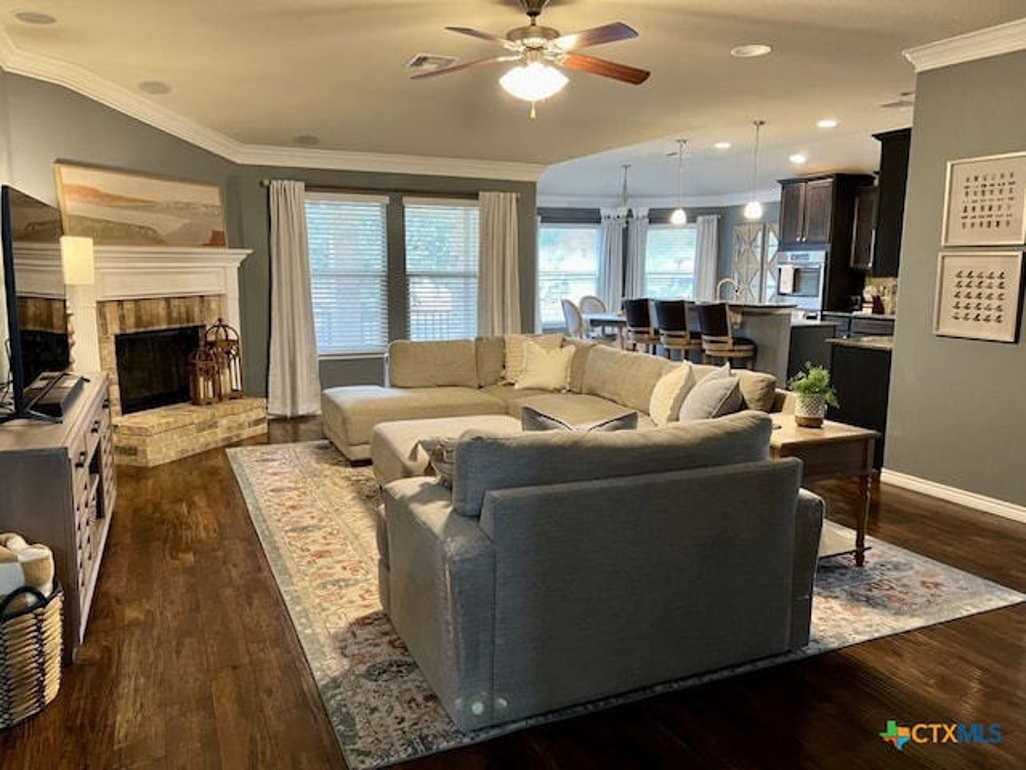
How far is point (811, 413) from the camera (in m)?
3.387
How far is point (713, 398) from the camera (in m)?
3.451
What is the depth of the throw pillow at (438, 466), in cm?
247.7
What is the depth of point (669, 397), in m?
4.133
